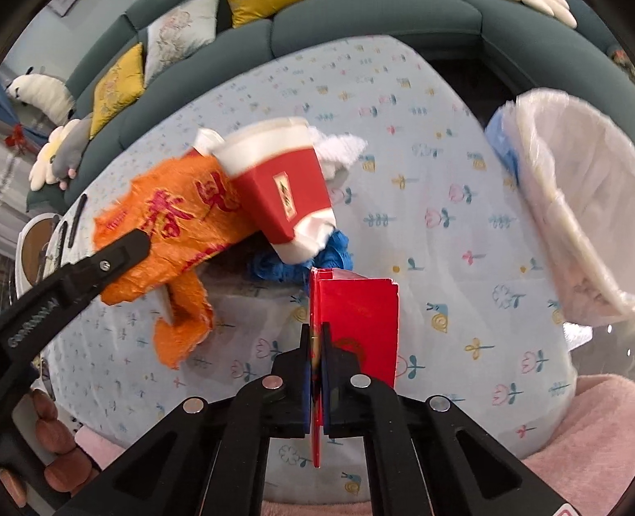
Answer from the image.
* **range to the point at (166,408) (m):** 0.18
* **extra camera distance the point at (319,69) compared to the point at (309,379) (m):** 0.20
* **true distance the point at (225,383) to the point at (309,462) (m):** 0.09
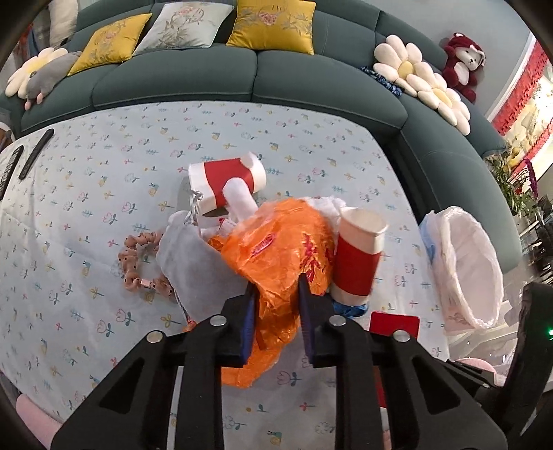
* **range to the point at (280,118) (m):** 0.37
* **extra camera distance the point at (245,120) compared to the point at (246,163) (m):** 0.11
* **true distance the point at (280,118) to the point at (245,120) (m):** 0.07
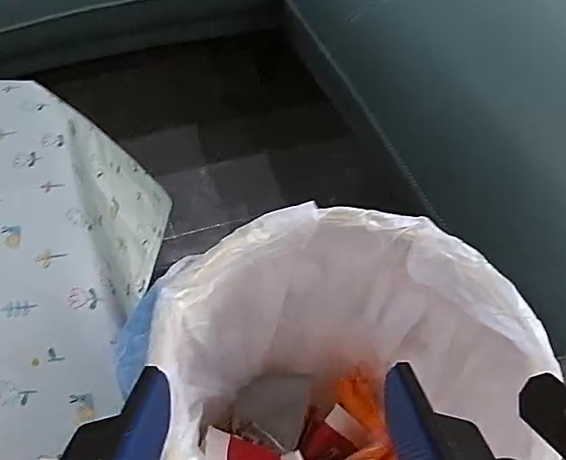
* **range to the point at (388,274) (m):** 0.37
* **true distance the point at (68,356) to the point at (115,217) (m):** 0.22
